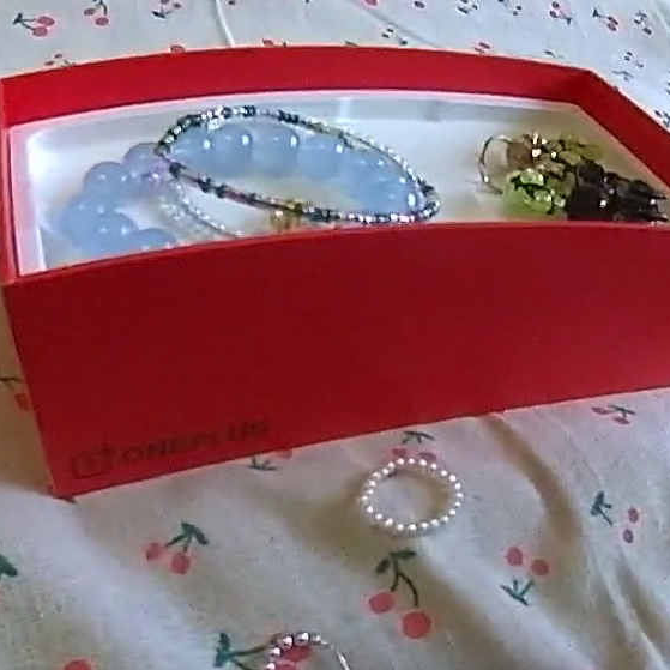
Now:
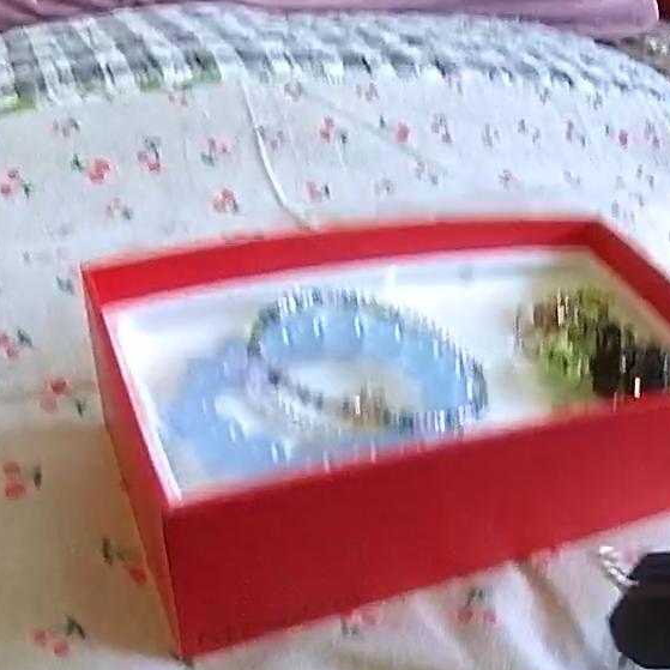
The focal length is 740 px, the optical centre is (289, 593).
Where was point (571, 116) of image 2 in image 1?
out of view
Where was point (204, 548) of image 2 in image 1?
[63, 331]
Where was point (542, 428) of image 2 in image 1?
[497, 226]
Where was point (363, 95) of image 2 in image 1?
out of view
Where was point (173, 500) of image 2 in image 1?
[24, 273]
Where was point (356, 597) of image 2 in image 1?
[272, 432]
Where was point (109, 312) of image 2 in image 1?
[14, 122]
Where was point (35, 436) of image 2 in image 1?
out of view
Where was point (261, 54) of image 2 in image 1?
out of view
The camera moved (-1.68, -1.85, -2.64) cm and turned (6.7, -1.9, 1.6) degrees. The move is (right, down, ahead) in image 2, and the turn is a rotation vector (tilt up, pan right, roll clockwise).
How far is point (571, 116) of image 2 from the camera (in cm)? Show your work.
Match in image 1: out of view, so can't triangulate
Depth ≈ 35.7 cm
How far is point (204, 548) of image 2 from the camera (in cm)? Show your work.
Match in image 1: (63, 331)
Lens distortion: too large to triangulate
Depth ≈ 14.6 cm
